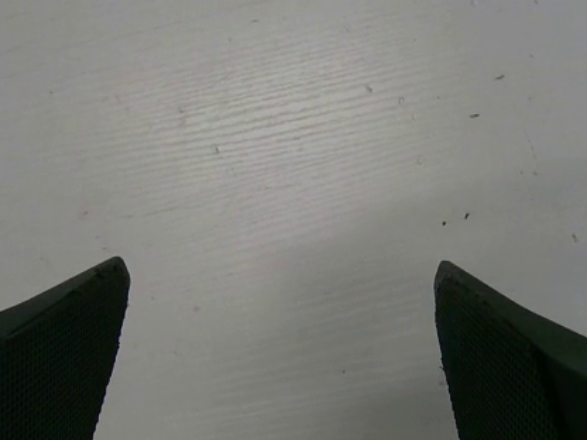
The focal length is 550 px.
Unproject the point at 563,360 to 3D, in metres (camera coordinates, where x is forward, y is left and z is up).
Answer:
(0.081, -0.040, -0.021)

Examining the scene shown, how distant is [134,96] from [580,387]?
0.858ft

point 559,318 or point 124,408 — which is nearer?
point 559,318

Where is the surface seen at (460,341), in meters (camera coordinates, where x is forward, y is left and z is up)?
(0.122, -0.037, -0.027)

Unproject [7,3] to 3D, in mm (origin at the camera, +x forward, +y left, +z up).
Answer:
(299, 156, 118)

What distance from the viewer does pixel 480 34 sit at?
26.2 cm

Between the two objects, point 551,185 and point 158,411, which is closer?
point 551,185

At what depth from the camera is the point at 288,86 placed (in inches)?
10.82

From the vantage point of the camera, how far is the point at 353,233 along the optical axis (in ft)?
0.88

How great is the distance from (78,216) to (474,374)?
0.767 feet

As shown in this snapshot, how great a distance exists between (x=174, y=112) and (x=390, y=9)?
0.393 feet

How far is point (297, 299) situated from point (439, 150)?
100 millimetres

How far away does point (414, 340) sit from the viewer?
0.859 feet

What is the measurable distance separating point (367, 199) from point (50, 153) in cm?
16.8

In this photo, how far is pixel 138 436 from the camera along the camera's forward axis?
280mm

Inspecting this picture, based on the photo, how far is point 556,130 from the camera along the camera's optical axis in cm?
25.5

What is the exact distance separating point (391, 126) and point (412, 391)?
0.417ft

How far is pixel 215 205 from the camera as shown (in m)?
0.28

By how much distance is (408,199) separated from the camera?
264 mm

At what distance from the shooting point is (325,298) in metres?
0.27

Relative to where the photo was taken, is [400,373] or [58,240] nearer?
[400,373]
